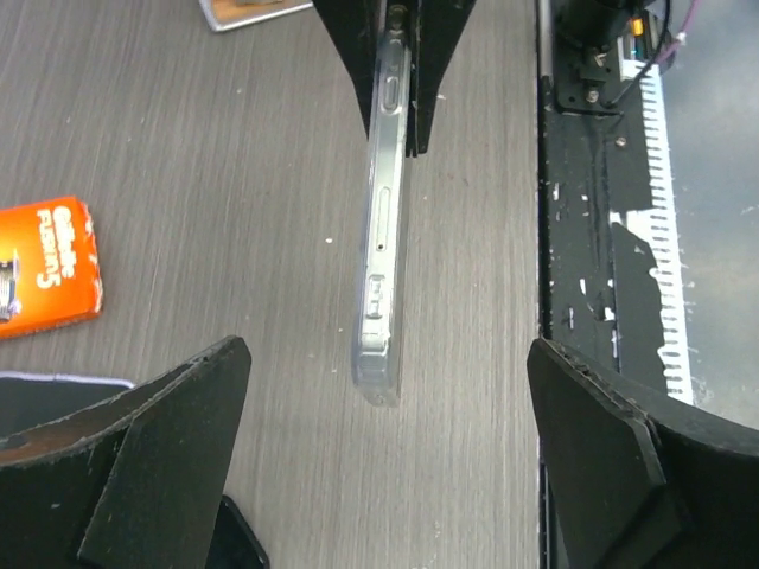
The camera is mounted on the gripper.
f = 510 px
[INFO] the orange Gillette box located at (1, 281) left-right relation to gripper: left
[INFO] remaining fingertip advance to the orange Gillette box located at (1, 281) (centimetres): 17.7
